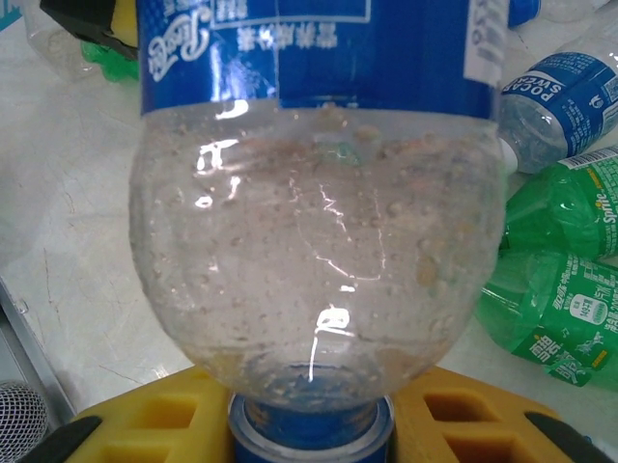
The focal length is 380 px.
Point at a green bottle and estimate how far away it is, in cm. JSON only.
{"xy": [547, 303], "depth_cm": 17.6}
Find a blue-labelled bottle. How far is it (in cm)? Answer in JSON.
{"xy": [558, 108], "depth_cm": 21.4}
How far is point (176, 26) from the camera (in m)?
0.056
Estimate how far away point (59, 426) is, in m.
0.256
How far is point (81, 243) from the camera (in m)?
0.315
